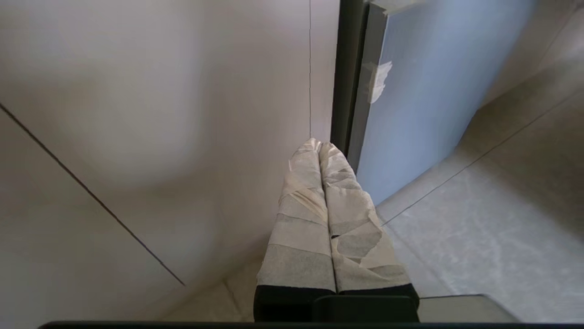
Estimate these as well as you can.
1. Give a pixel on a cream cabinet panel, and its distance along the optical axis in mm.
(160, 114), 471 mm
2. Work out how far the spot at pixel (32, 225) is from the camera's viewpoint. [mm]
467 mm
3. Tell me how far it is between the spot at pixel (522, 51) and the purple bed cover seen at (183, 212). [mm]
The camera can't see the purple bed cover from here.
